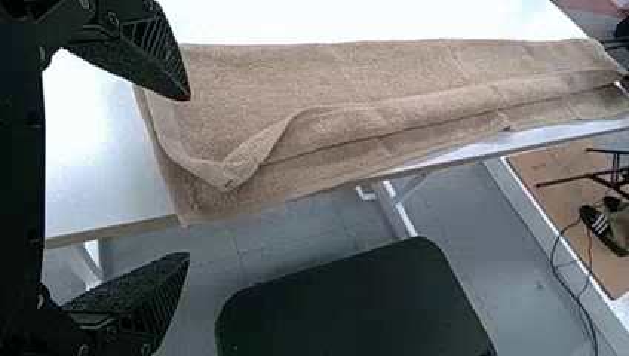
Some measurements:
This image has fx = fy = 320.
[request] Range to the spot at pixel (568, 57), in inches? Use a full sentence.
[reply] From the lens, the spot at pixel (568, 57) is about 22.1 in away.
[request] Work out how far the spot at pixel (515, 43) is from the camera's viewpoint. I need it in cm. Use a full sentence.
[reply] The z-distance from the camera to the spot at pixel (515, 43) is 51.9 cm.
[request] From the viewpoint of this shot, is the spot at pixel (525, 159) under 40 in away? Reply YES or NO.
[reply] NO.
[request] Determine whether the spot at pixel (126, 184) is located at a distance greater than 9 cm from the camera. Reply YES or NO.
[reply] YES.
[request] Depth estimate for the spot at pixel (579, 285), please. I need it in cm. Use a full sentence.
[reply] The camera is separated from the spot at pixel (579, 285) by 138.4 cm.
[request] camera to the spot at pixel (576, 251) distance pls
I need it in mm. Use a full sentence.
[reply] The camera sees the spot at pixel (576, 251) at a depth of 1400 mm.
